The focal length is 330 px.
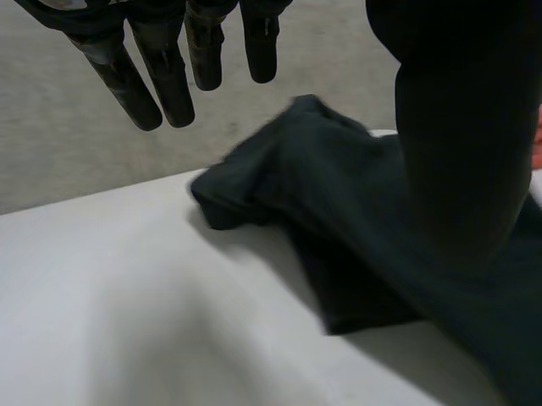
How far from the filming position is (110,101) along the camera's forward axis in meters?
0.580

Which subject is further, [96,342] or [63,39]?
[63,39]

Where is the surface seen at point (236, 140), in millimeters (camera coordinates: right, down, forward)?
(-76, -141, 722)

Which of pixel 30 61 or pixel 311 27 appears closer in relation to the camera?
pixel 30 61

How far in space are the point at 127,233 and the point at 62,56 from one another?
31.0cm

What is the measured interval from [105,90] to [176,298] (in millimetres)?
411

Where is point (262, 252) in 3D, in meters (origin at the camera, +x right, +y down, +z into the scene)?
(-0.012, 0.059, 0.424)

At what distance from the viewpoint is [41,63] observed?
517 millimetres

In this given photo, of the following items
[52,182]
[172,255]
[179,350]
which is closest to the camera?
[179,350]

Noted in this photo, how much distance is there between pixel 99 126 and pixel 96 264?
11.23 inches

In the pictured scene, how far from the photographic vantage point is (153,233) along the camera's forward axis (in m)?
0.476

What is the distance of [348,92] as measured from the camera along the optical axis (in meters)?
0.826

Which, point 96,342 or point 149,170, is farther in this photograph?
point 149,170

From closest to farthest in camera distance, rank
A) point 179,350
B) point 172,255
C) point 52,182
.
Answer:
1. point 179,350
2. point 172,255
3. point 52,182

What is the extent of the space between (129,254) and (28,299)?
0.116 m

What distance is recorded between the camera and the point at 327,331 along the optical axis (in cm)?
31.1

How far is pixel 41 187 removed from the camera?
0.567 m

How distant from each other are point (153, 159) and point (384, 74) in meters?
0.620

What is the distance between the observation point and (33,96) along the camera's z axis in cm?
52.5

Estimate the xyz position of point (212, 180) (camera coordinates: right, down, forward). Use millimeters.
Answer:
(-74, -32, 421)

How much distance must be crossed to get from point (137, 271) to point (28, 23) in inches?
16.46

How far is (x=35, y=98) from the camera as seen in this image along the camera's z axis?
20.76 inches

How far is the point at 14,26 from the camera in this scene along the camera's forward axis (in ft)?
1.602
